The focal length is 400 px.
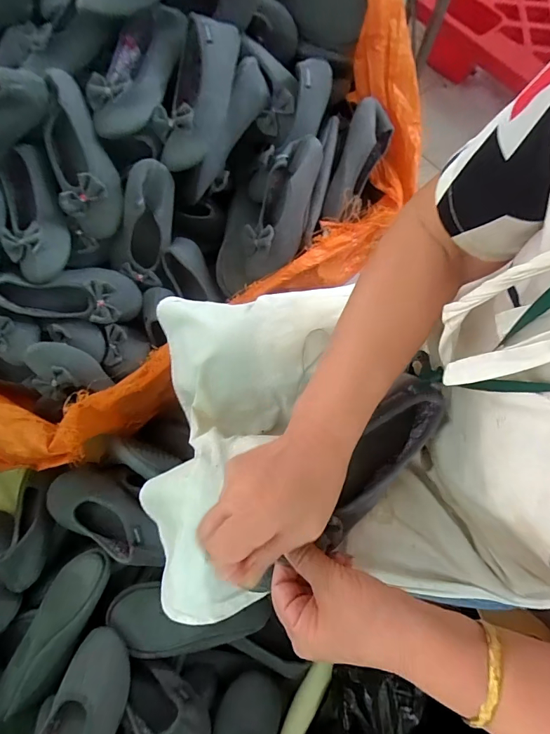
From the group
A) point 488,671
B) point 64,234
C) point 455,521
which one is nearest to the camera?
point 488,671

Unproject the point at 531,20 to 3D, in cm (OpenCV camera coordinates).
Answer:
(67.3, -90.9, 104.6)

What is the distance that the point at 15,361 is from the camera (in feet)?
2.35

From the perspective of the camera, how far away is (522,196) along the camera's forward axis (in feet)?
0.80

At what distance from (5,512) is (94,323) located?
440 millimetres

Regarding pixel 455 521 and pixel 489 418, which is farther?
pixel 455 521

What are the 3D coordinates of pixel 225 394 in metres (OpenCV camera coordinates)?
(-0.056, 0.031, 0.451)

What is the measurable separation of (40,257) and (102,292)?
4.23 inches

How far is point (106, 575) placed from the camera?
0.62 meters

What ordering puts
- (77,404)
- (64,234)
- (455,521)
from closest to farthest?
(455,521) < (77,404) < (64,234)

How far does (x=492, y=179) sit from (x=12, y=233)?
695 mm

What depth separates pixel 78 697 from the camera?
54.8 centimetres

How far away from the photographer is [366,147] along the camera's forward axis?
683 mm

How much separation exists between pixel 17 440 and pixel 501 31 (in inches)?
57.52

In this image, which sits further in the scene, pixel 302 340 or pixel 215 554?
pixel 302 340

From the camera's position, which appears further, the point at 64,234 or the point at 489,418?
the point at 64,234

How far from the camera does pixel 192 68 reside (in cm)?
64.9

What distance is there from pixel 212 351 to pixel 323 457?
0.647 feet

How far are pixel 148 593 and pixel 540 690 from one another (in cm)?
54.7

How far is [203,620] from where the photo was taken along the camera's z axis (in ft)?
1.17

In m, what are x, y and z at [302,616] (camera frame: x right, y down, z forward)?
(0.020, 0.178, 0.285)

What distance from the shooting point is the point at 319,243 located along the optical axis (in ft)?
2.02

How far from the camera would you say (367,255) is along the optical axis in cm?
71.5
